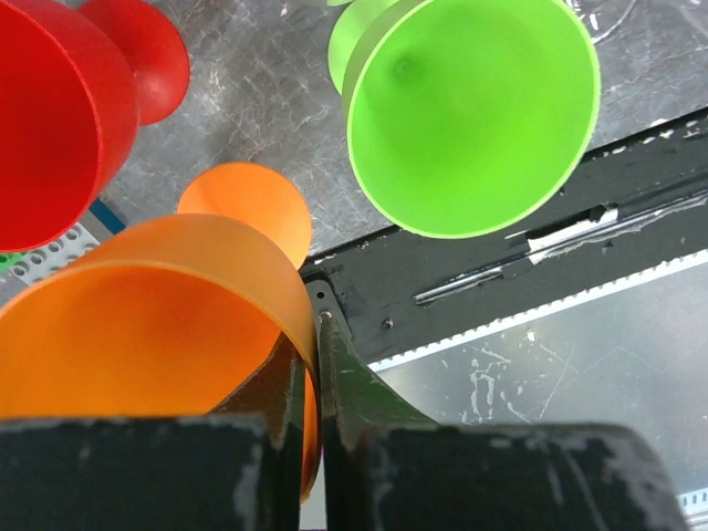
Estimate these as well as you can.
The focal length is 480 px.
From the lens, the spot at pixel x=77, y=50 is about 14.0cm away.
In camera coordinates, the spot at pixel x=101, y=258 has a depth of 10.2cm.
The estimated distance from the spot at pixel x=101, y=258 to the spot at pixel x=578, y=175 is 34.2cm.
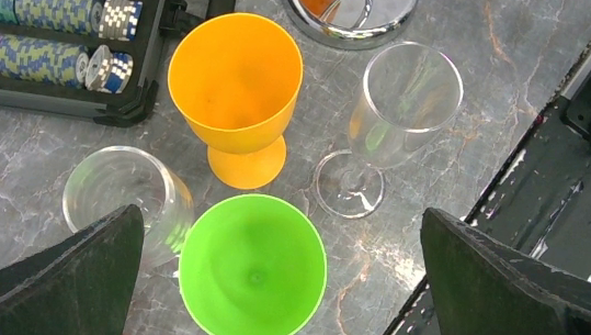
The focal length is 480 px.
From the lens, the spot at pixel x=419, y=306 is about 42.3cm away.
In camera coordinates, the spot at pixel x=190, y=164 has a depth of 44.7cm.
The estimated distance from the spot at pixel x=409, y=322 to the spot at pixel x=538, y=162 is 20.5cm.
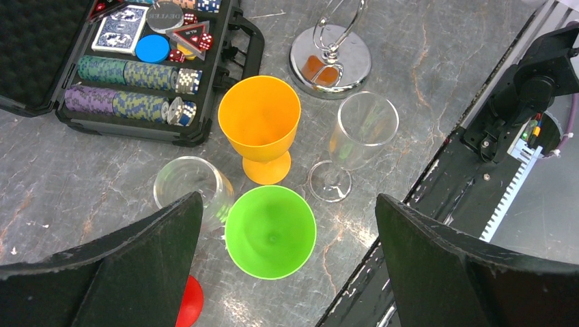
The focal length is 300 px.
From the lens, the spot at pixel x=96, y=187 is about 43.3cm away.
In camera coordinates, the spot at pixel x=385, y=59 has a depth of 53.0cm.
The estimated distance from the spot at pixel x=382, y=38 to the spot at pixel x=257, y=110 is 32.5cm.
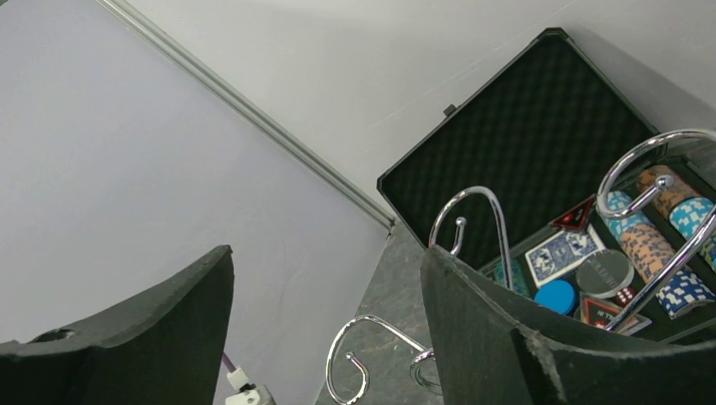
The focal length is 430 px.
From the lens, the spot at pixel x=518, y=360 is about 7.4cm away.
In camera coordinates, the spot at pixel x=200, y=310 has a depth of 10.6cm.
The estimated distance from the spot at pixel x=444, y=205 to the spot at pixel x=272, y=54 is 44.9cm.
